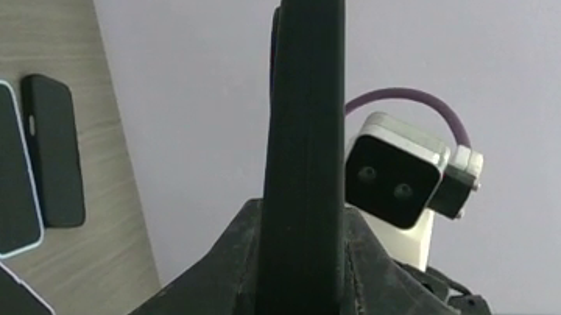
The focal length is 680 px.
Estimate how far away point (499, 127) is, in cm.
81.7
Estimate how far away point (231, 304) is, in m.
0.084
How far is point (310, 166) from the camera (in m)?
0.106
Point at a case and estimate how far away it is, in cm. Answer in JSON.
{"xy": [309, 94], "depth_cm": 11.4}
